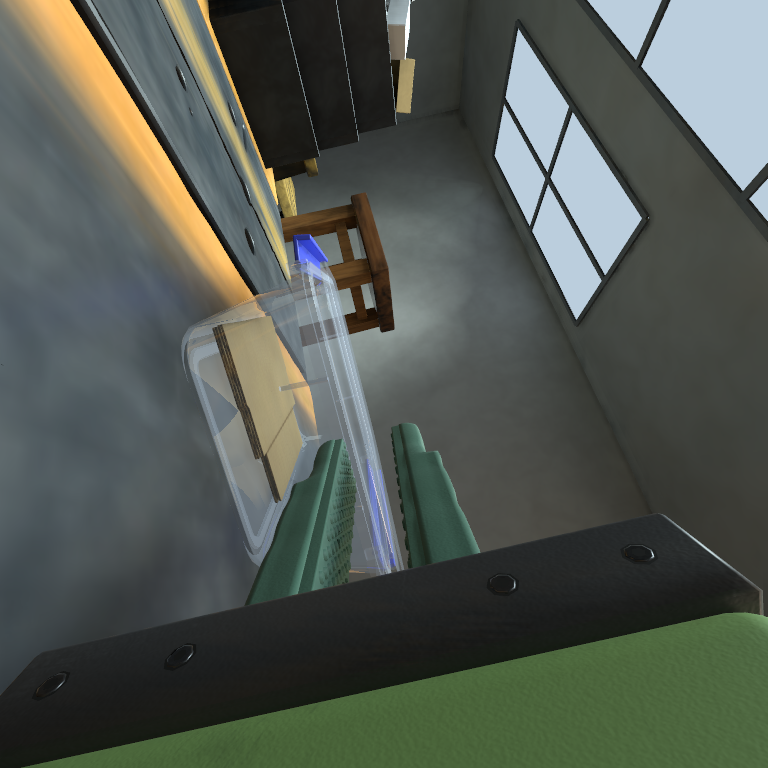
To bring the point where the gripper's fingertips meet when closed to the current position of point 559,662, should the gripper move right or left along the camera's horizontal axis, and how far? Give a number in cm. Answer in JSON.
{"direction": "right", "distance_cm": 2.5}

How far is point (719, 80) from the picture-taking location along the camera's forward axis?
2.31 metres

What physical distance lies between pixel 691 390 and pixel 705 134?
168.3cm

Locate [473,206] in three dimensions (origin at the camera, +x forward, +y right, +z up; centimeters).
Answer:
(561.0, 120.6, 239.2)

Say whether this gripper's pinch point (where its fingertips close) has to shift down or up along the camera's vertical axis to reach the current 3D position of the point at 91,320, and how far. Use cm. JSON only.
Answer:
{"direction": "up", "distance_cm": 5.4}

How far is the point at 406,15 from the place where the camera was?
60.0 cm

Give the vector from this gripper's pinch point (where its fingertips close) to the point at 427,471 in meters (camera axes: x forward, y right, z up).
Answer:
(-0.054, 0.018, 0.005)

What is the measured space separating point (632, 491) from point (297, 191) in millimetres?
5617

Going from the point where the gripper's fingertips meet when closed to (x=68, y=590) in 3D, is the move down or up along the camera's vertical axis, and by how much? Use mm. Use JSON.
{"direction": "down", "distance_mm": 23}

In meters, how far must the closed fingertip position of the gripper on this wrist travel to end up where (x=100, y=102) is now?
0.20

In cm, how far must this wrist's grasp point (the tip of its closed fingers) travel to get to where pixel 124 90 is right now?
23.2

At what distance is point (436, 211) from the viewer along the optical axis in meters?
5.62

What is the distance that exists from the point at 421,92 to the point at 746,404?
5830mm

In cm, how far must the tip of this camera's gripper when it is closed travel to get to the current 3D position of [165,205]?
18.7

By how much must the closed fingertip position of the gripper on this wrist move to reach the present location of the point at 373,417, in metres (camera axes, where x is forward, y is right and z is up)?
(4.345, -0.110, -0.332)

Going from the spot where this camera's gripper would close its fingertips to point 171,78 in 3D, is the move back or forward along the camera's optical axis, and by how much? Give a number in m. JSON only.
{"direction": "forward", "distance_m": 0.121}

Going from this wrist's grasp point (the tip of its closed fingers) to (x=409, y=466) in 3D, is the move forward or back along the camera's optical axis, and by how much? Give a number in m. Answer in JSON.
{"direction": "back", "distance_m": 0.048}

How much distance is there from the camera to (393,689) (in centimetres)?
5.1

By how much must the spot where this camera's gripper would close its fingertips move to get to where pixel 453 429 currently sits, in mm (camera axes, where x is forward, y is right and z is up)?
(4223, 740, -450)

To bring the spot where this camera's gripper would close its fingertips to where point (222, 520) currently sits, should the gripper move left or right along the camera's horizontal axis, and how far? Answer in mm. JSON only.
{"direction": "left", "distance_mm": 77}
